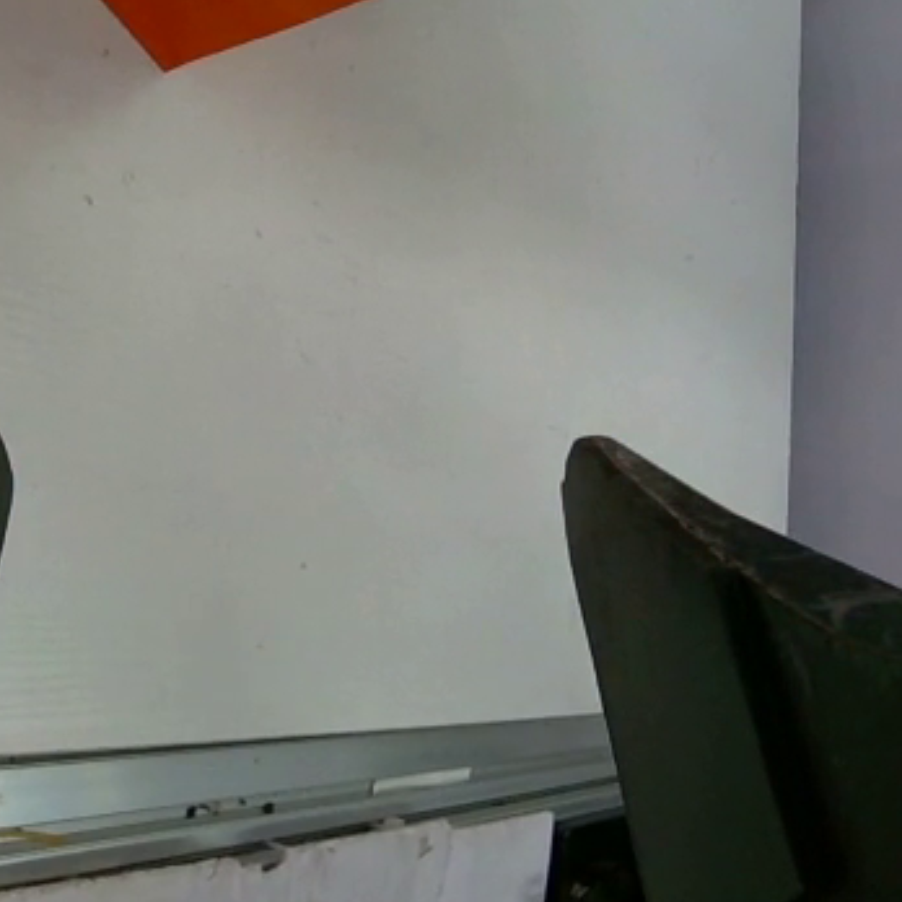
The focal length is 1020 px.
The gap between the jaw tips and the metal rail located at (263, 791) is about 31 cm.
